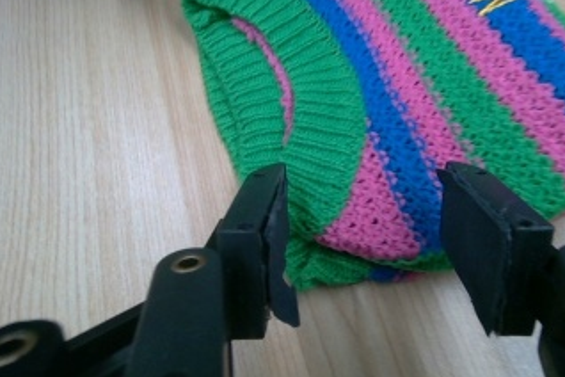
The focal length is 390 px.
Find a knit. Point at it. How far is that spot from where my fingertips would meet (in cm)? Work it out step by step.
Where the fingertips would meet: pixel (363, 187), depth ≈ 11.2 cm
Knit: pixel (395, 63), depth ≈ 13.6 cm
Ahead = object depth - fingertip depth = 13.6 - 11.2 = 2.4 cm
Right of the fingertips ≈ 1.3 cm
Down from the fingertips ≈ -4.2 cm
Distance = √(ahead² + right² + down²) = √(2.4² + 1.3² + (-4.2)²) = 5.0 cm
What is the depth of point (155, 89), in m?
0.151
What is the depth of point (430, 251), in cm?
9.3
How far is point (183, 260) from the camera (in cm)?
6.5
